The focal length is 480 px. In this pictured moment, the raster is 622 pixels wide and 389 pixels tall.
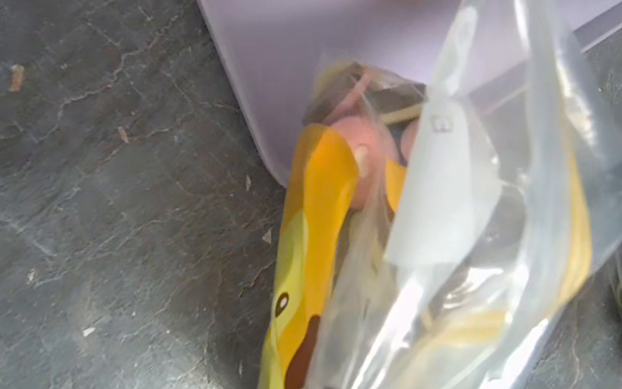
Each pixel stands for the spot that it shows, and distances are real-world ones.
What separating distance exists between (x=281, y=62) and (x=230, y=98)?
0.028m

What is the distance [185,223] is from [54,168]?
0.051 m

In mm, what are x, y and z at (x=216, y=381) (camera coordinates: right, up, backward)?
(-39, -72, -205)

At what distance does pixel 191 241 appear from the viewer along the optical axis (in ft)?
0.643

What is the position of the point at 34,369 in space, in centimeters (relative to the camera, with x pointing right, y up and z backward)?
(-9.8, -5.7, -17.4)

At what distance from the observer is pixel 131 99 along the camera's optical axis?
182mm

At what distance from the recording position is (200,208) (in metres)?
0.197

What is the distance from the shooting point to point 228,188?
201mm

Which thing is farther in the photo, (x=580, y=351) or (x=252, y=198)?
(x=580, y=351)

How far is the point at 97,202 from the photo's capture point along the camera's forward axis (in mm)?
179

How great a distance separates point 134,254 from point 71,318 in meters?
0.030

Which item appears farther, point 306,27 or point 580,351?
point 580,351

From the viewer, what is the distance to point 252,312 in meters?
0.210

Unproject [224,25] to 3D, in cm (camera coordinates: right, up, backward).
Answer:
(-3.6, 6.6, -19.3)

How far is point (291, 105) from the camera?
0.209 m

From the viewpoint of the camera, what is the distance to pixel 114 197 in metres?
0.181

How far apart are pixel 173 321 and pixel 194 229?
0.035 m

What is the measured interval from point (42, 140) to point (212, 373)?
4.29 inches

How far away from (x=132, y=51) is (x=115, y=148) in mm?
36

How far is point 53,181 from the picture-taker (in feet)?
0.564
